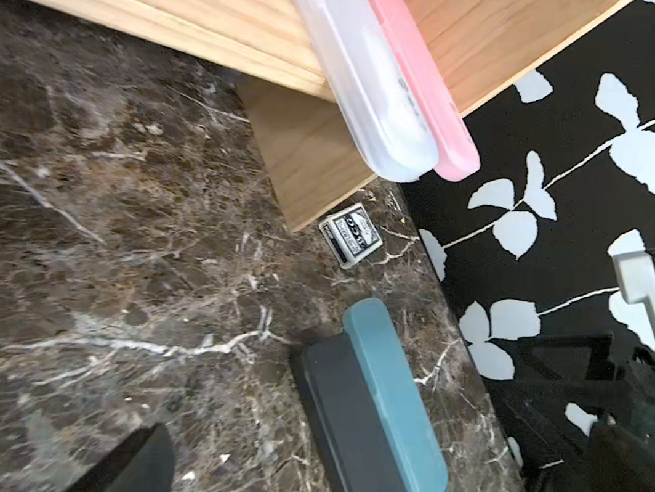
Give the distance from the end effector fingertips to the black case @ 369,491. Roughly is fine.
33 centimeters
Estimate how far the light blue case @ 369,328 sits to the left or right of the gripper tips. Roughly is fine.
2 centimeters to the left
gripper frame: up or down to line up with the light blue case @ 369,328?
down
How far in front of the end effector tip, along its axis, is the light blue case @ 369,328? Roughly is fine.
32 centimeters
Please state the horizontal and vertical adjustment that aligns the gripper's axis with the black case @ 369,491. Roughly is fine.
1 centimeter to the left and 29 centimeters down
